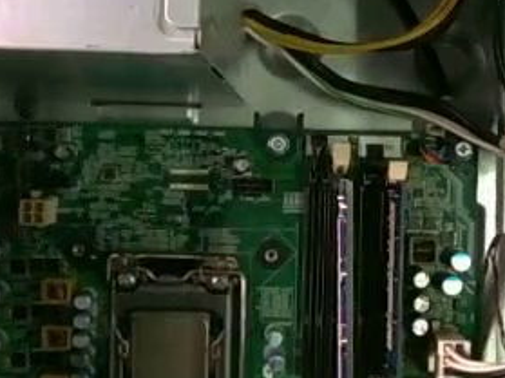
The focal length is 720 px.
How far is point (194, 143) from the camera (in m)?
0.28
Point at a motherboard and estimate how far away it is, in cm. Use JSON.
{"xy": [89, 293], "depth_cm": 27.5}
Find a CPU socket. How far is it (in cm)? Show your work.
Position in the image: (178, 306)
Edges: (113, 342), (241, 342)
Apparent size = 241 - 113 = 128 px
True size ~ 4.9 cm
Depth = focal length * true size / apparent size = 720 * 4.9 / 128 = 27.6 cm
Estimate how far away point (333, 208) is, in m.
0.28
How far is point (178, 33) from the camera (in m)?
0.14
